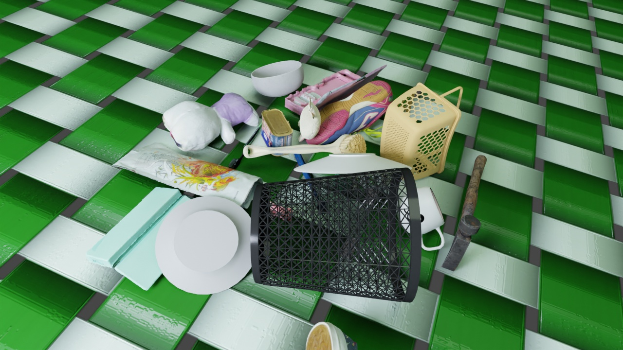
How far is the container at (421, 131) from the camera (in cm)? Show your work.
Opposite edges: (420, 82), (420, 179)
True size across the line of sight ≈ 20.8 cm
Size in pixels = 179 − 82 = 97 px
Focal length ≈ 450 px
Distance from the camera = focal length × true size / size in pixels = 450 × 20.8 / 97 = 96.5 cm
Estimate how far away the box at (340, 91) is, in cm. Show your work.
Opposite edges: (289, 110), (385, 65)
True size across the line of sight ≈ 26.4 cm
Size in pixels = √((385 − 289)² + (110 − 65)²) = 106 px
Distance from the camera = focal length × true size / size in pixels = 450 × 26.4 / 106 = 112.1 cm
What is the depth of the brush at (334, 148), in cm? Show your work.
Opposite edges: (243, 148), (365, 143)
True size across the line of sight ≈ 26.2 cm
Size in pixels = √((365 − 243)² + (148 − 143)²) = 122 px
Distance from the camera = focal length × true size / size in pixels = 450 × 26.2 / 122 = 96.6 cm
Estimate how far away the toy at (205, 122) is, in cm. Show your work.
Opposite edges: (167, 129), (256, 112)
True size across the line of sight ≈ 20.4 cm
Size in pixels = √((256 − 167)² + (129 − 112)²) = 91 px
Distance from the camera = focal length × true size / size in pixels = 450 × 20.4 / 91 = 100.9 cm
